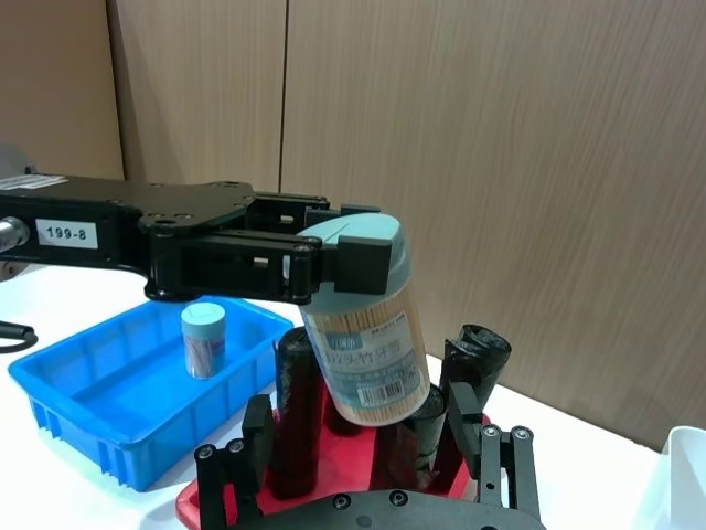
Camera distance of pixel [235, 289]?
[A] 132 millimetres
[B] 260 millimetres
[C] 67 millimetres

[A] 132 millimetres

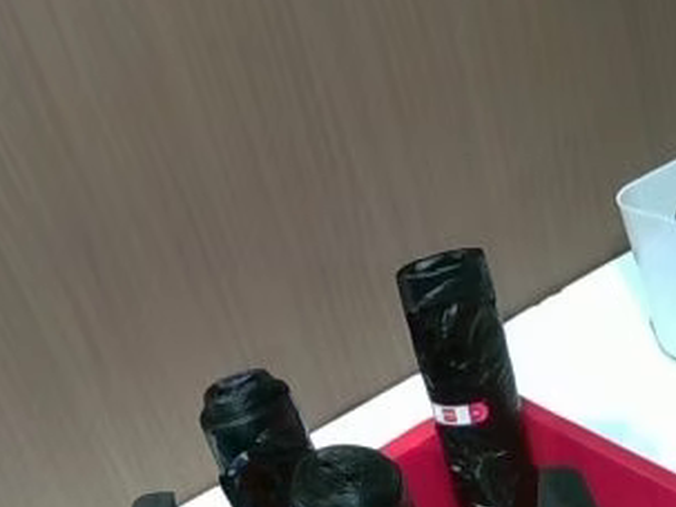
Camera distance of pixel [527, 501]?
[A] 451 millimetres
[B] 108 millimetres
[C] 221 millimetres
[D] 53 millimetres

[A] 451 millimetres

